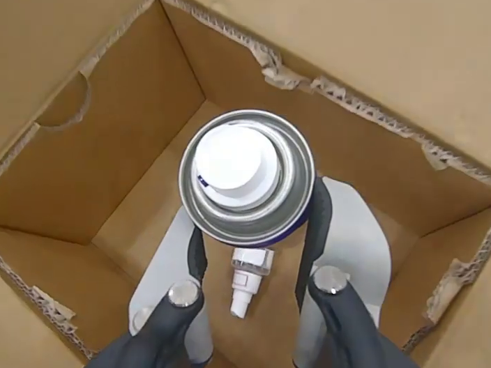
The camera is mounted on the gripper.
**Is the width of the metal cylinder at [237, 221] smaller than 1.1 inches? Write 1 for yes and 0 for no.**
0

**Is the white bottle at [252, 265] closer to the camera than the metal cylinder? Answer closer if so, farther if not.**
farther

